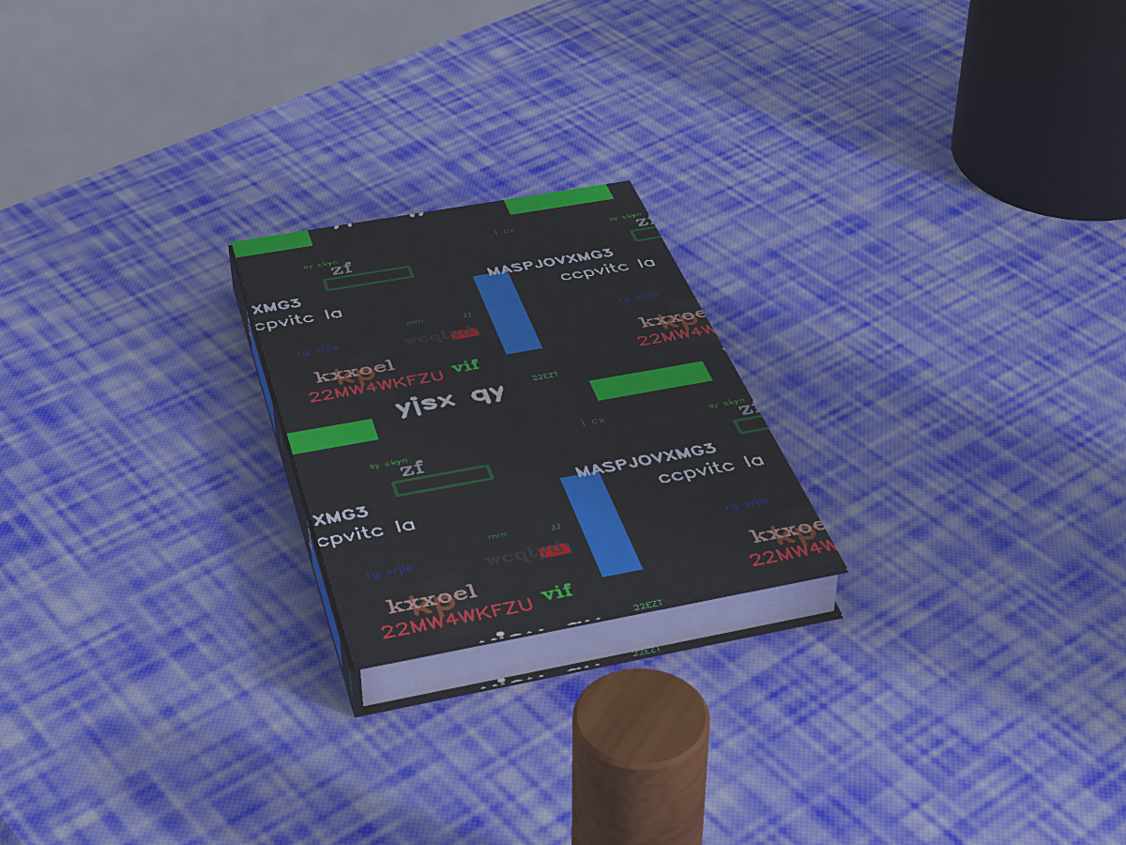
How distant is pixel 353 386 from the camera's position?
22.01 inches

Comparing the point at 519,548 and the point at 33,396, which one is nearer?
the point at 519,548

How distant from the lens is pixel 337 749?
0.484 metres

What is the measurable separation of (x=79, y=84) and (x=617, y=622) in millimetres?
1590

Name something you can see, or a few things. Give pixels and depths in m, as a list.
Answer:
- book [520,447]: 0.540 m

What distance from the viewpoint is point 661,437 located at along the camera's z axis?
54.3cm

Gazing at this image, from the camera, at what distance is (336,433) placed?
54.4cm

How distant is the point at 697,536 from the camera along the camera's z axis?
51.5cm

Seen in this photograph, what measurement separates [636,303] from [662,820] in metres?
0.216

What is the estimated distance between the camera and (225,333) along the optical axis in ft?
1.978

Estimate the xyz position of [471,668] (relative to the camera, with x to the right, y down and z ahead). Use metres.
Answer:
(-0.021, 0.056, 0.495)

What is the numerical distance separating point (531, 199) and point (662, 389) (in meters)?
0.095

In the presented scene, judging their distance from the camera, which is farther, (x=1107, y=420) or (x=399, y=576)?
(x=1107, y=420)

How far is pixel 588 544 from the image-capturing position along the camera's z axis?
1.683ft

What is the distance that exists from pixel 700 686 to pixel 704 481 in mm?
56

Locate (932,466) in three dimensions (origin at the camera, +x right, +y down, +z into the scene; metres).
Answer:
(0.095, 0.011, 0.560)

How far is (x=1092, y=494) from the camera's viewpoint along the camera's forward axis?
1.809 feet

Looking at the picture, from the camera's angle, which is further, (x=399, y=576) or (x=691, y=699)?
(x=399, y=576)
